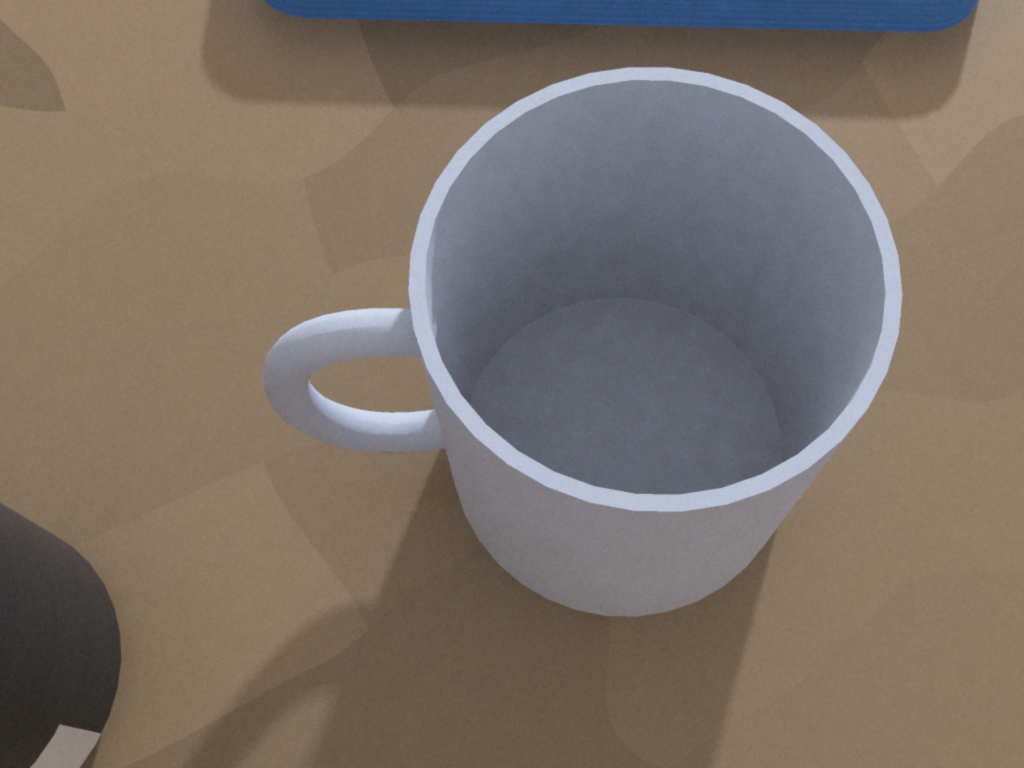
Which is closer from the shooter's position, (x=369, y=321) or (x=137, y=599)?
(x=369, y=321)

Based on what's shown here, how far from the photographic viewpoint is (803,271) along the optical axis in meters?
0.262

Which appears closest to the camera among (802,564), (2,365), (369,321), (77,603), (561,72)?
(369,321)

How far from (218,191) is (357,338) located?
0.456ft

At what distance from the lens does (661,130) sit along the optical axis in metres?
0.250

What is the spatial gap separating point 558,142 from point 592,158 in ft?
0.043

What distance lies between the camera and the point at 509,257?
28.2 centimetres

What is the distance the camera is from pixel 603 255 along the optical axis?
0.304 metres

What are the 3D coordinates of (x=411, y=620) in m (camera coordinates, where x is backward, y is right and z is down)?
(-0.303, -0.026, 0.060)

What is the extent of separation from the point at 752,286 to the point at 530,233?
0.187 ft

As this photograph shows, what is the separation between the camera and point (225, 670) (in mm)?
299

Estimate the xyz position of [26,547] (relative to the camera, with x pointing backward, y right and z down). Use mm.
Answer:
(-254, -104, 35)

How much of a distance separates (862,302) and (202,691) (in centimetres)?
18.6

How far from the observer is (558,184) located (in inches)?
10.41

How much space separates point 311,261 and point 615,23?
120 millimetres

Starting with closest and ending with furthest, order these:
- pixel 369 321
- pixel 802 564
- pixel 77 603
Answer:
pixel 369 321
pixel 77 603
pixel 802 564

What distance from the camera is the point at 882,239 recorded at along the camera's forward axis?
220mm

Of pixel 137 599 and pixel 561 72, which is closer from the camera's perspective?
pixel 137 599

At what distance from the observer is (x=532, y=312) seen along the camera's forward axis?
0.321 meters

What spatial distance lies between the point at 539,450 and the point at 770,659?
7.9cm

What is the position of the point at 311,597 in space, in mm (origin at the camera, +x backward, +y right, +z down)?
(-305, -52, 55)

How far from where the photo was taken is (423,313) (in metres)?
0.217
